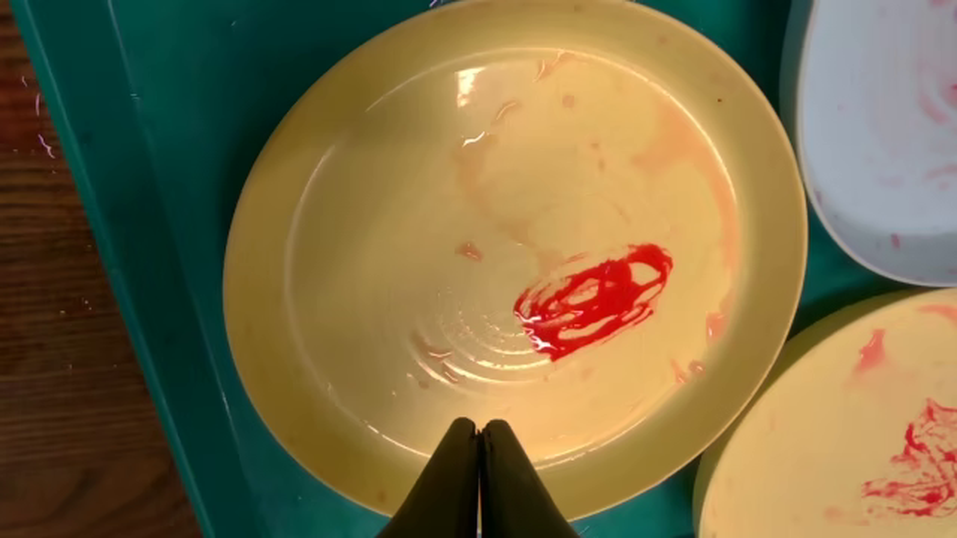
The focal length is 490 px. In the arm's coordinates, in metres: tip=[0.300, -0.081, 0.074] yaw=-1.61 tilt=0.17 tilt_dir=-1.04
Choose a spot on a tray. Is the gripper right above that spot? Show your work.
Tray: pixel (174, 76)
Spot straight below the gripper: (445, 288)
Gap right in the picture ≈ -0.075 m
Gap up in the picture ≈ 0.067 m
Picture right, in the arm's axes = (cos(yaw), sin(yaw)) = (cos(-1.61), sin(-1.61)) = (-0.039, -0.999)
Picture up, in the arm's axes = (-sin(yaw), cos(yaw)) = (0.999, -0.039)
Move = gap right · picture right + gap up · picture up = -0.075 · (-0.039, -0.999) + 0.067 · (0.999, -0.039) = (0.070, 0.072) m
Goal = tip + move = (0.300, -0.081) + (0.070, 0.072) = (0.370, -0.009) m
Length of the move = √(0.070² + 0.072²) = 0.100 m
Lined up (within 0.02 m)? 0.100 ≥ 0.02, so no
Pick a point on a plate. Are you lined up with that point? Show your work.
Plate: pixel (516, 247)
Spot straight below the gripper: (445, 288)
Gap right in the picture ≈ 0.024 m
Gap up in the picture ≈ 0.014 m
Picture right, in the arm's axes = (cos(yaw), sin(yaw)) = (cos(-1.61), sin(-1.61)) = (-0.039, -0.999)
Picture up, in the arm's axes = (-sin(yaw), cos(yaw)) = (0.999, -0.039)
Move = gap right · picture right + gap up · picture up = 0.024 · (-0.039, -0.999) + 0.014 · (0.999, -0.039) = (0.013, -0.025) m
Goal = tip + move = (0.300, -0.081) + (0.013, -0.025) = (0.313, -0.106) m
Length of the move = √(0.013² + (-0.025)²) = 0.028 m
Lined up (within 0.02 m)? 0.028 ≥ 0.02, so no
